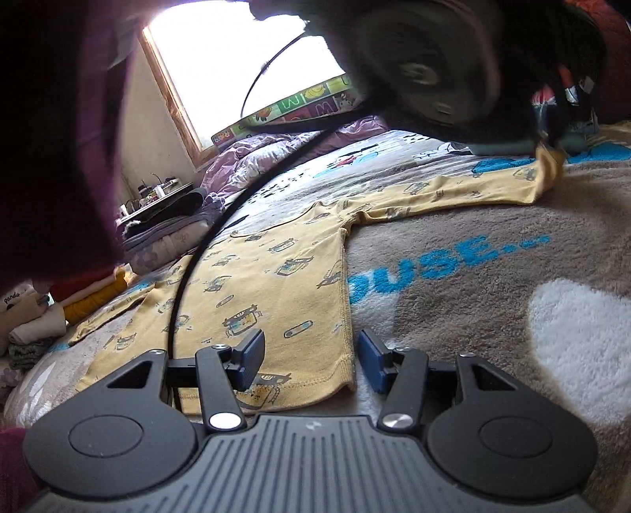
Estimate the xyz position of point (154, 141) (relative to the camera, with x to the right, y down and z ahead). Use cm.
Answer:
(-125.5, -99.1, 195.4)

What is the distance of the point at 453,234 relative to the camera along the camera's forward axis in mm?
197

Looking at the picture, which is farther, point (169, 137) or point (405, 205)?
point (169, 137)

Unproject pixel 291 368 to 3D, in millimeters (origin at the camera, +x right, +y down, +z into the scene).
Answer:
(-11, 55, 152)

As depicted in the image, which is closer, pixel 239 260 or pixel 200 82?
pixel 239 260

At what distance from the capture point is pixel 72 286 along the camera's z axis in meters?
0.510

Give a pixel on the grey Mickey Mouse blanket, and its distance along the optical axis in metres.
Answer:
[493, 237], 0.170 metres

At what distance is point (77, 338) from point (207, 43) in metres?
2.141

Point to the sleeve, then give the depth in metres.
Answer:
(473, 190), 0.249 metres

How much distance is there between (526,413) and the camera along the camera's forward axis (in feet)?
0.157

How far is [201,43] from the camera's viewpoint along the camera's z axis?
1583mm

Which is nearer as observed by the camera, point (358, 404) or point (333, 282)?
point (358, 404)

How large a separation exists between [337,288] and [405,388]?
0.129m

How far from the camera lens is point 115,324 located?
1.155 ft

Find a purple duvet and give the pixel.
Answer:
(284,150)

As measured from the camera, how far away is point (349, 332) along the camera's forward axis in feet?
0.509

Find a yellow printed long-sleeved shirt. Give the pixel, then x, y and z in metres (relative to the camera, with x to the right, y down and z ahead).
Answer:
[276,276], at (-0.031, 0.009, 0.258)

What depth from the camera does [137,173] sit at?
2.113 meters

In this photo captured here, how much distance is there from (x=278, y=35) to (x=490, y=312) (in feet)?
6.905

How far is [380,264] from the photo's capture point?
20.8 centimetres

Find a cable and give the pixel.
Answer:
[196, 255]

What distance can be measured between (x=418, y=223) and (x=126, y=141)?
8.649 ft
